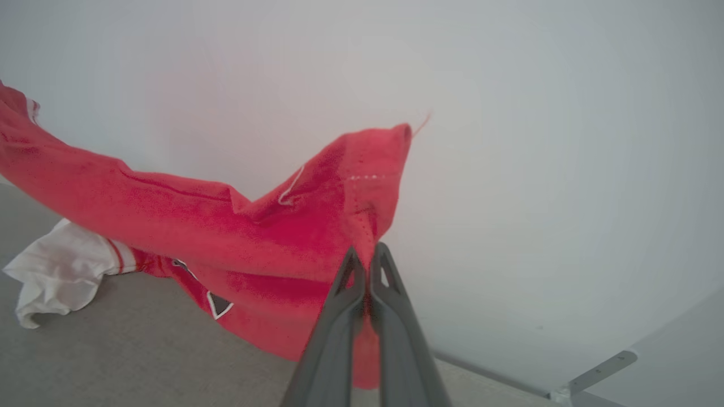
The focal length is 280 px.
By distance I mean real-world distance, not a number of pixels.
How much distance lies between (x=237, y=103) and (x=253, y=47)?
5.7 cm

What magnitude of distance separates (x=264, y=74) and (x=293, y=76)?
0.028 meters

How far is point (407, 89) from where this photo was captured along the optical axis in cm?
22.6

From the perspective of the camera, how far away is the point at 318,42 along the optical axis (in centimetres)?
22.1

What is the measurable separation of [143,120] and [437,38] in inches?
12.60

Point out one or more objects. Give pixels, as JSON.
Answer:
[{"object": "garment", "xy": [271, 237]}, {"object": "metal bracket", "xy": [594, 373]}]

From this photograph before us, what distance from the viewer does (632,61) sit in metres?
0.181

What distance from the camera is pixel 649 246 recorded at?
258 mm

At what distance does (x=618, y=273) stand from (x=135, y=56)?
0.543 meters

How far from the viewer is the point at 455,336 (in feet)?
1.371

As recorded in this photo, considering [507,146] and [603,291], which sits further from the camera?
[603,291]

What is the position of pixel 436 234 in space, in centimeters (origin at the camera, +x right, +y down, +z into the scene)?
(8.4, 3.6, 30.6)

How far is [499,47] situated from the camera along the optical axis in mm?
196

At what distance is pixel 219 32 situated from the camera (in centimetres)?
23.3

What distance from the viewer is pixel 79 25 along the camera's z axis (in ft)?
0.914

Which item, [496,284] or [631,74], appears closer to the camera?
[631,74]

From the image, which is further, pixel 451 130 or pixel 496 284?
pixel 496 284

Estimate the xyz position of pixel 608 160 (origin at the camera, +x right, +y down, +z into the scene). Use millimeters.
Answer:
(203, -34, 221)
